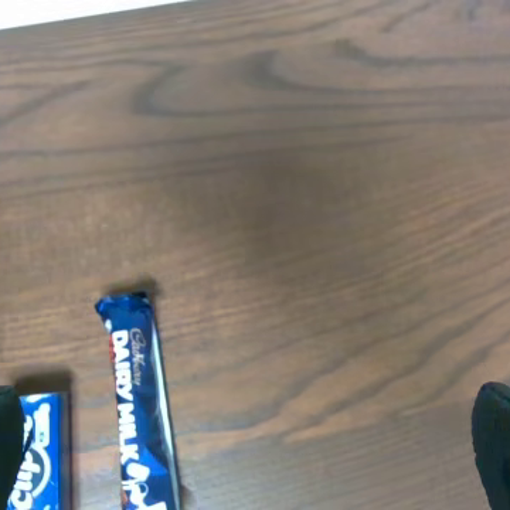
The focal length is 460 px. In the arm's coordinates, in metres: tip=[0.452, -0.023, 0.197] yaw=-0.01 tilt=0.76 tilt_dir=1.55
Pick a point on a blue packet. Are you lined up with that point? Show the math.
Blue packet: pixel (157, 458)
Where the gripper would land if lowered vertically: (238, 415)
Gap right in the image ≈ -0.047 m
Gap up in the image ≈ -0.023 m
Image right, in the arm's axes = (cos(yaw), sin(yaw)) = (cos(-0.01), sin(-0.01)) = (1.000, -0.010)
Image up, in the arm's axes = (-sin(yaw), cos(yaw)) = (0.010, 1.000)
Move = gap right × image right + gap up × image up = -0.047 × (1.000, -0.010) + (-0.023) × (0.010, 1.000) = (-0.047, -0.023) m
New position = tip + move = (0.452, -0.023) + (-0.047, -0.023) = (0.405, -0.046) m
Distance to move = √((-0.047)² + (-0.023)²) = 0.052 m
Lined up (within 0.02 m)? 0.052 ≥ 0.02, so no
